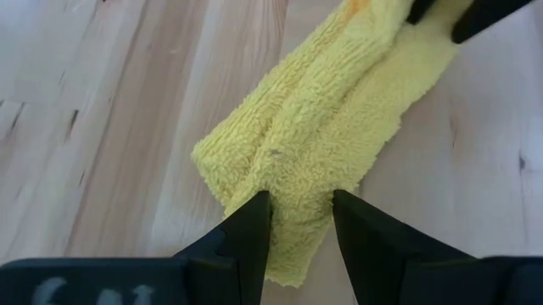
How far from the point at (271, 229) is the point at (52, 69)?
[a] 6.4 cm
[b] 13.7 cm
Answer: b
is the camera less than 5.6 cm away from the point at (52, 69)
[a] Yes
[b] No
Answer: b
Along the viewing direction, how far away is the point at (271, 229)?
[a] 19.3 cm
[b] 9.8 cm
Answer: b
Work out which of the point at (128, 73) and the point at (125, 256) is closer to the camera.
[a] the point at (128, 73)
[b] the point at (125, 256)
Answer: b
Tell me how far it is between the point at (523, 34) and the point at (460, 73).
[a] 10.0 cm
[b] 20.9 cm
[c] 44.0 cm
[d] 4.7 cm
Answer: d
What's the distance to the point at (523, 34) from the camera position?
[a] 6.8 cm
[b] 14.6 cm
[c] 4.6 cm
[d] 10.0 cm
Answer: b
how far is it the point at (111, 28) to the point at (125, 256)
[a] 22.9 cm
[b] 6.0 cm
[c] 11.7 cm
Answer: c
